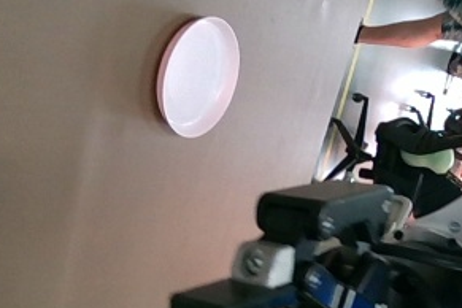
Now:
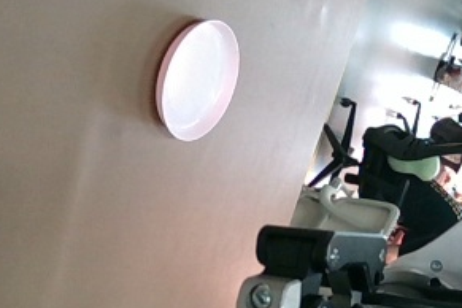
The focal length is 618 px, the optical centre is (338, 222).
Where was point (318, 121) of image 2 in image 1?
[323, 115]
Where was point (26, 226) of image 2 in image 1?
[32, 224]
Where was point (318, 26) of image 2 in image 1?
[319, 20]
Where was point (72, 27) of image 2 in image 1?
[69, 28]
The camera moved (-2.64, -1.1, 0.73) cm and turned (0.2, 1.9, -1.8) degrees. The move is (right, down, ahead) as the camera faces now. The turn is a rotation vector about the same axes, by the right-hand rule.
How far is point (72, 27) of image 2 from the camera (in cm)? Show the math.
Same point in image 1: (69, 28)
Lens distortion: small
Corrected for the turn = (69, 28) rotated by (-0.2, -1.9, 1.8) degrees = (51, 19)
Shift in x = 51 - 72 = -21 px
Pixels from centre = 51 - 338 = -287 px
Depth = (focal length × move right - pixels from centre × move ahead) / shift = (618 × (-2.64) - (-287) × 0.73) / (-21) = (-1631.52 - (-209.51)) / (-21) = -1422.01 / (-21) = 67.7 cm
